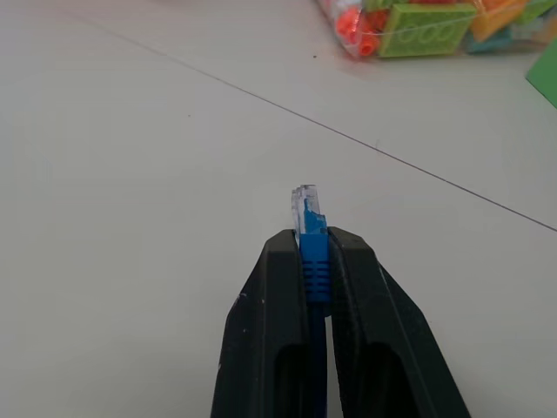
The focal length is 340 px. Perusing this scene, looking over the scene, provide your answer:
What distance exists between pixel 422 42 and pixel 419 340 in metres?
0.24

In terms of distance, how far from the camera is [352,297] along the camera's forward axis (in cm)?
6.6

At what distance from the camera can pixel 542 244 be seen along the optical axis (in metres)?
0.15

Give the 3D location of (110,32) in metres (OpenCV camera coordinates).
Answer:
(-0.107, -0.115, 0.221)

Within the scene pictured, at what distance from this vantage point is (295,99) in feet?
0.66

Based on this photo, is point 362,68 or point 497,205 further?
point 362,68

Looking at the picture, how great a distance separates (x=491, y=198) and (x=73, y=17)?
277 millimetres

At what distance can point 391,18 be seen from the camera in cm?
22.2

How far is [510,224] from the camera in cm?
16.0

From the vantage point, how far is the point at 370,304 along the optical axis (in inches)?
2.55

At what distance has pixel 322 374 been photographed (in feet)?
0.25

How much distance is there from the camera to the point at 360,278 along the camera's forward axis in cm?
7.0

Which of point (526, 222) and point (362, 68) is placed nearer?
point (526, 222)

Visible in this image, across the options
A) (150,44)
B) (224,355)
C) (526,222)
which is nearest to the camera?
(224,355)

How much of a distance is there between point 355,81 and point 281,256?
0.610ft

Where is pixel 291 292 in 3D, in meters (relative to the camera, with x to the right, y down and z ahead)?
(0.003, 0.016, 0.066)

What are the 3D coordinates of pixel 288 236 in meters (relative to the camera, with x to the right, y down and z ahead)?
(0.004, 0.007, 0.088)

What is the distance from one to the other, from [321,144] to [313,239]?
0.10m

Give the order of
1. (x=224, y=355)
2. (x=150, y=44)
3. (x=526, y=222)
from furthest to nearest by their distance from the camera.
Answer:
(x=150, y=44), (x=526, y=222), (x=224, y=355)

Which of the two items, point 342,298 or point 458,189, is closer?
point 342,298

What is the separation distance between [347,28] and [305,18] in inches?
2.50

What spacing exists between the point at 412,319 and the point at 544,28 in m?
0.31

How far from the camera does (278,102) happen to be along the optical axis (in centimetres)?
19.7
